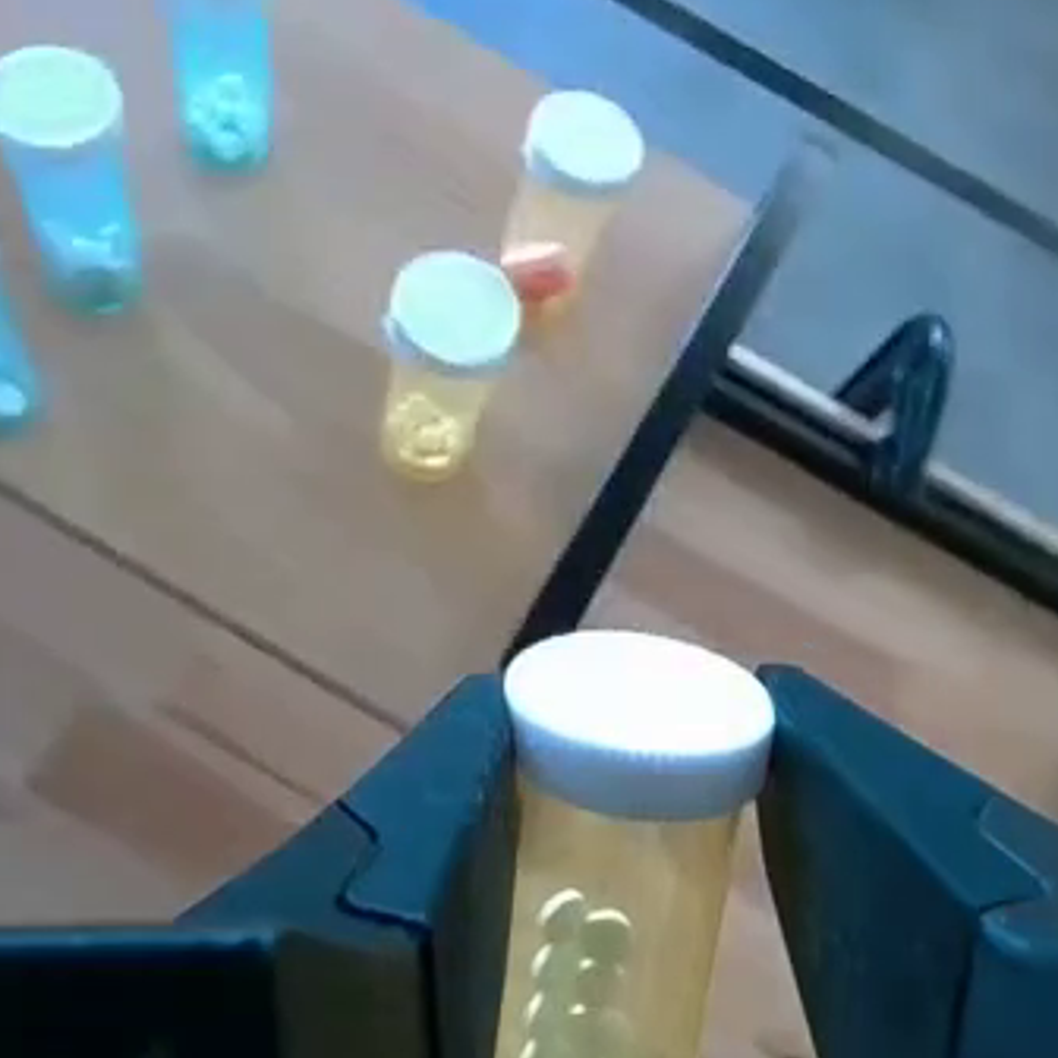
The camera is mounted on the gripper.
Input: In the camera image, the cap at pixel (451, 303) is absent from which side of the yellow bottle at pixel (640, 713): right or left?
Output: Right
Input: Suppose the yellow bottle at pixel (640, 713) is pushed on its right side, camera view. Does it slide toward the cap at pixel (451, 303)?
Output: Yes
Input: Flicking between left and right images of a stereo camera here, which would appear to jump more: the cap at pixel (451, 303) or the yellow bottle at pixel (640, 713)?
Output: The yellow bottle
